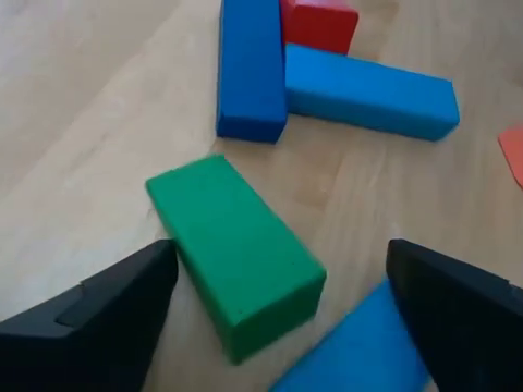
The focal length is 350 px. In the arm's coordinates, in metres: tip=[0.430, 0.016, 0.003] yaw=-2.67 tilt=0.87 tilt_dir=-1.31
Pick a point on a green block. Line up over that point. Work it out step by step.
Green block: at (233, 253)
Spot straight below the gripper: (277, 260)
Gap right in the image ≈ -0.016 m
Gap up in the image ≈ -0.002 m
Image right, in the arm's axes = (cos(yaw), sin(yaw)) = (cos(-2.67), sin(-2.67)) = (-0.891, -0.454)
Image up, in the arm's axes = (-sin(yaw), cos(yaw)) = (0.454, -0.891)
Move = gap right · image right + gap up · image up = -0.016 · (-0.891, -0.454) + (-0.002) · (0.454, -0.891) = (0.013, 0.009) m
Target = tip + move = (0.430, 0.016) + (0.013, 0.009) = (0.443, 0.025) m
Length of the move = √(0.013² + 0.009²) = 0.016 m
Lined up already (within 0.02 m)? 0.016 < 0.02, so yes
